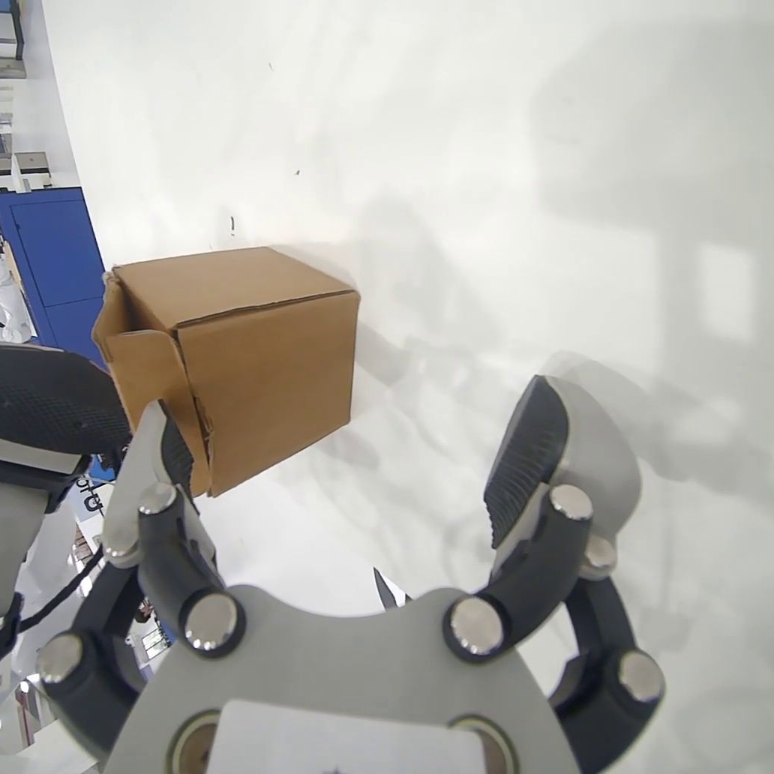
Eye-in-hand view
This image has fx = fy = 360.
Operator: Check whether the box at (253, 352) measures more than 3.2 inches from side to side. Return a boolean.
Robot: True
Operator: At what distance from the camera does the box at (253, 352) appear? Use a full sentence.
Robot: The box at (253, 352) has a depth from the camera of 5.2 inches.
